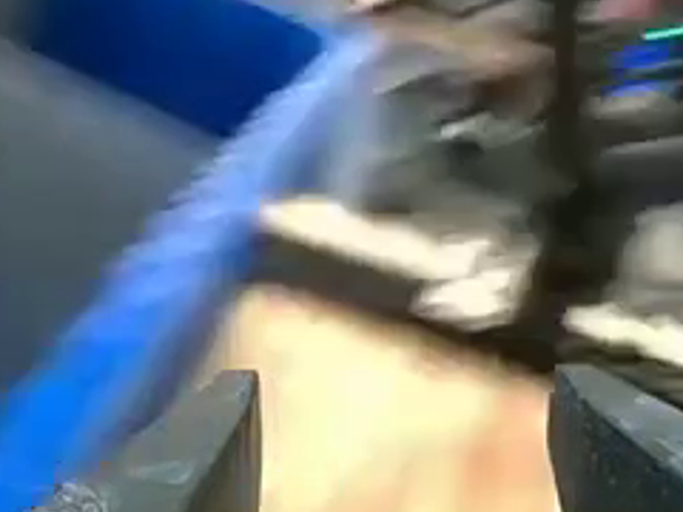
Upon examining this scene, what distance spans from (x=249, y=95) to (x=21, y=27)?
14.7 cm

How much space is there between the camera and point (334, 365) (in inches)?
25.04

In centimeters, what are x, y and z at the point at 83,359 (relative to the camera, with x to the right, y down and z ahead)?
(-6.1, 2.5, 21.9)

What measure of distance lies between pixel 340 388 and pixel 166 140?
26.7 cm

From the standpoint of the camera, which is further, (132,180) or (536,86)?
(536,86)

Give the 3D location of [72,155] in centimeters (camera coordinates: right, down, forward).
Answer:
(-11.6, -4.3, 39.5)

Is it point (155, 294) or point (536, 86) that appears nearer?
point (155, 294)

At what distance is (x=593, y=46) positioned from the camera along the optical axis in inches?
22.53

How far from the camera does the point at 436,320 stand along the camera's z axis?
2.291ft

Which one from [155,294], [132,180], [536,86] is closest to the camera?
[155,294]

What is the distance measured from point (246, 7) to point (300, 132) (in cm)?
18.2

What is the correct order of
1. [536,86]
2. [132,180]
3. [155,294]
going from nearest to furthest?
[155,294], [132,180], [536,86]

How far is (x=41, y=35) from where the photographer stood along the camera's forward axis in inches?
23.00

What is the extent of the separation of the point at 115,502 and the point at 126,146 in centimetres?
33.5

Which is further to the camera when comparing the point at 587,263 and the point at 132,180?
the point at 587,263

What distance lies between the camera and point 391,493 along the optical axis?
51.9 cm

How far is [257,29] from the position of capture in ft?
1.803

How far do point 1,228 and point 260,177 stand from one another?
0.140 meters

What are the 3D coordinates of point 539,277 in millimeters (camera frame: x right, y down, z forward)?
(139, 15, 654)

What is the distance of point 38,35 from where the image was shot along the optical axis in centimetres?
58.3

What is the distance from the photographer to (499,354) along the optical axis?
0.691m

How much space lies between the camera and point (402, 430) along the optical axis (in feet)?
1.903

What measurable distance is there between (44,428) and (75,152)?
0.745 ft
